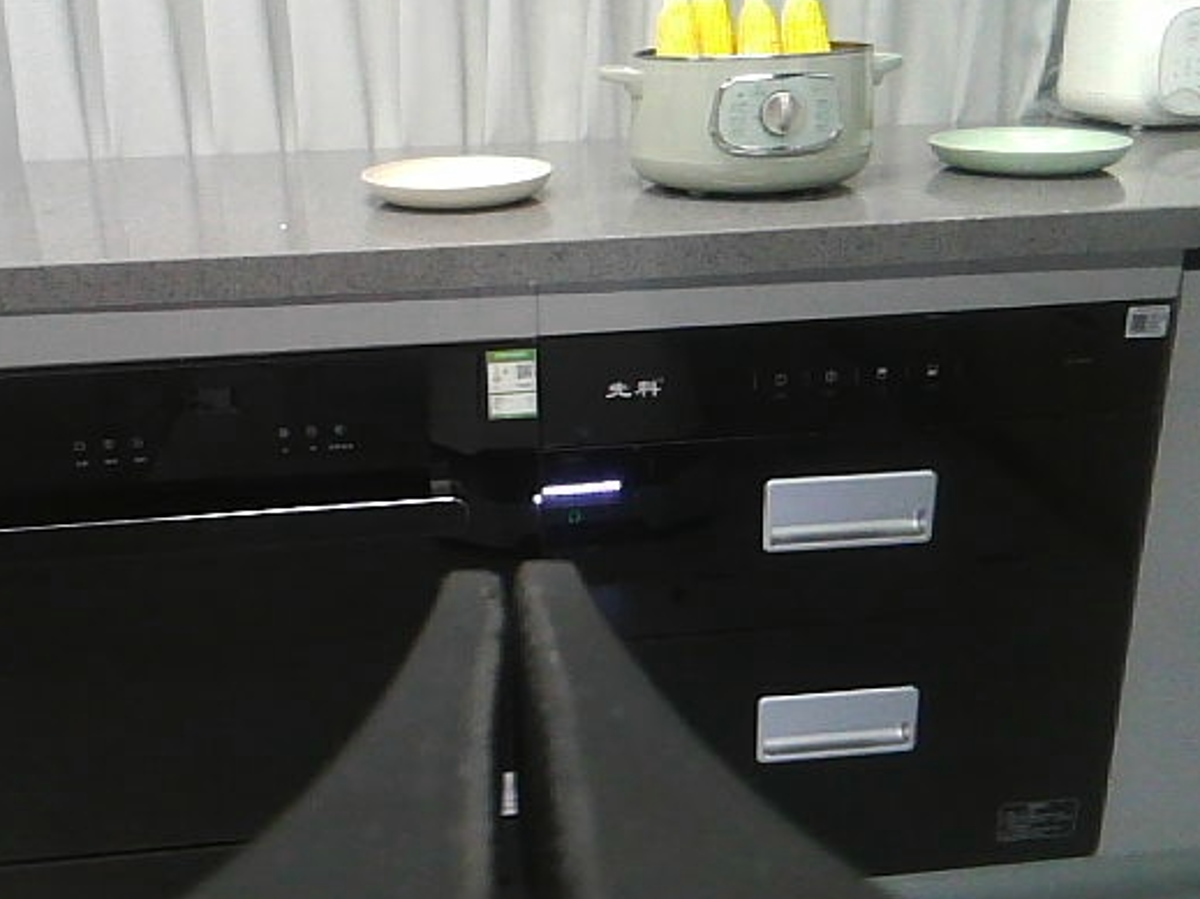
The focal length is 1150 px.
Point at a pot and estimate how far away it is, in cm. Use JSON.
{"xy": [745, 121], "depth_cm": 110.7}
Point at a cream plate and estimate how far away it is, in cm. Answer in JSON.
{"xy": [456, 179], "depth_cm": 121.9}
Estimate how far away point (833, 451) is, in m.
1.088
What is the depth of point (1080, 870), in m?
1.266
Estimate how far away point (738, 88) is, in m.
1.098
